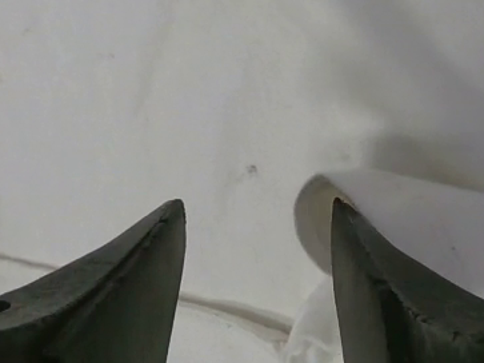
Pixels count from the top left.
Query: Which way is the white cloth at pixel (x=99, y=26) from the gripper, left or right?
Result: left
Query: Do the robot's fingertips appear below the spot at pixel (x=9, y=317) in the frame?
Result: no
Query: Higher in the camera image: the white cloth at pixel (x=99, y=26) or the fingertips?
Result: the white cloth at pixel (x=99, y=26)
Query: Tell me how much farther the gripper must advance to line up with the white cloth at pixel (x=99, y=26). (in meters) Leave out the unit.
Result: 0.104
